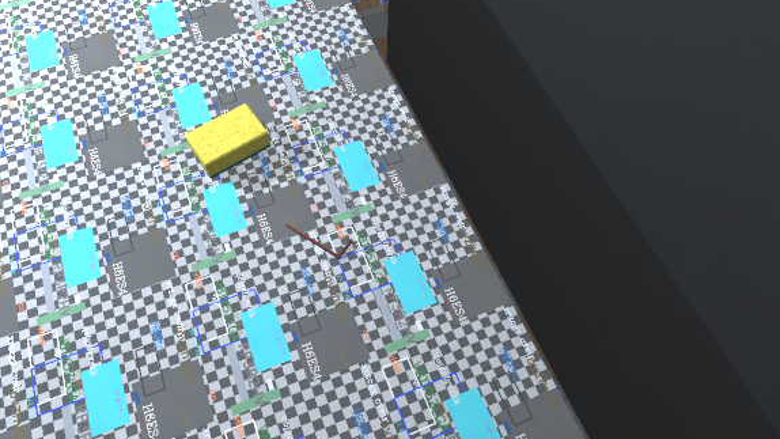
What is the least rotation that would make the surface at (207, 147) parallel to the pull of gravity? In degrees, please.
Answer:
about 90 degrees
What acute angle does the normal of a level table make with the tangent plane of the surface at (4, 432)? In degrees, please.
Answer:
about 90 degrees
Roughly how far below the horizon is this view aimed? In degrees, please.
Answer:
about 62 degrees
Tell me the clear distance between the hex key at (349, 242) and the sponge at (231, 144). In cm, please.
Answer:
about 11.9 centimeters
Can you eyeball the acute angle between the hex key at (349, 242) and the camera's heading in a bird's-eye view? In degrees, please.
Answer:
about 59 degrees
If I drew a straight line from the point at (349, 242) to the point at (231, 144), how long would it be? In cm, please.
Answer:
about 20.7 centimeters
